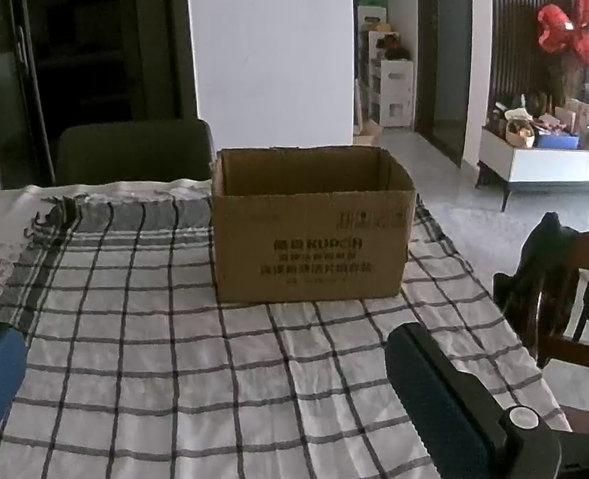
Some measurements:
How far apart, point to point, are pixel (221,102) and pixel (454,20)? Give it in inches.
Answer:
Somewhere around 88.6 in.
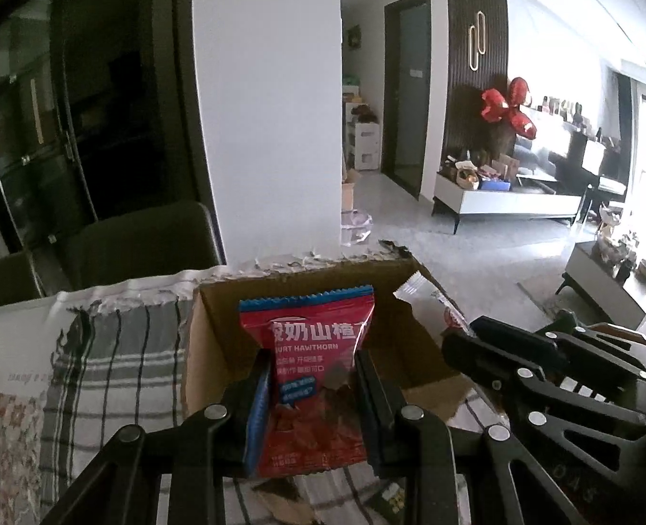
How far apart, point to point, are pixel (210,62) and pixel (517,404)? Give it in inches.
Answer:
Somewhere around 50.3 in.
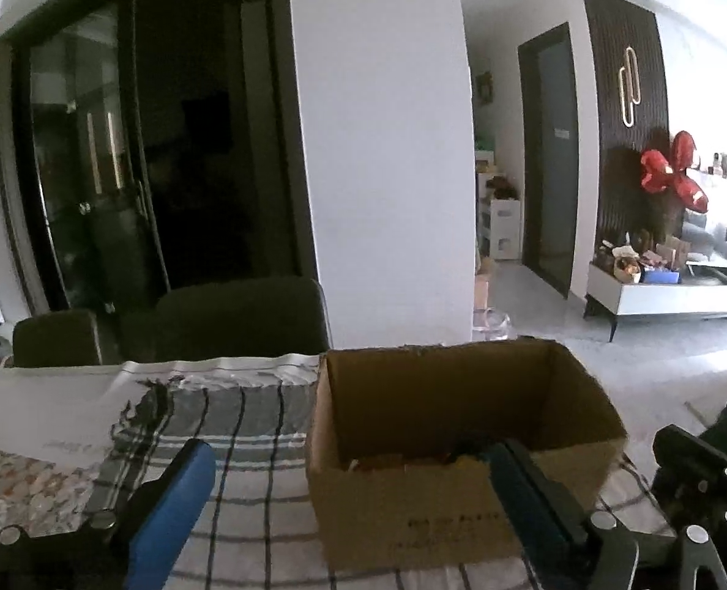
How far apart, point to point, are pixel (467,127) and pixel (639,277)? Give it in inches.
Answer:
Somewhere around 56.5 in.
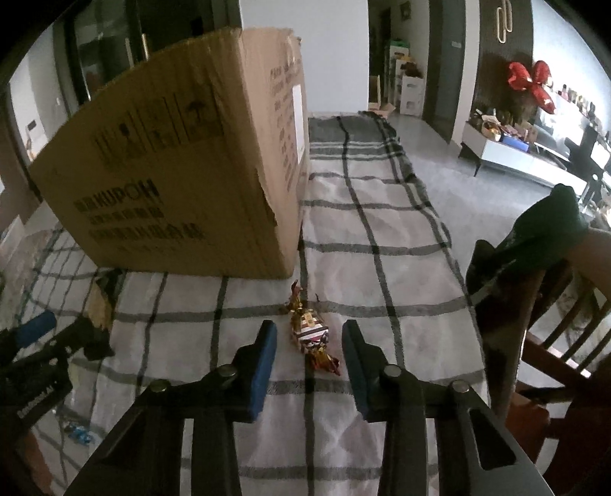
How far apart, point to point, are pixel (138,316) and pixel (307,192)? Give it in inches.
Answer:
Somewhere around 7.5 in.
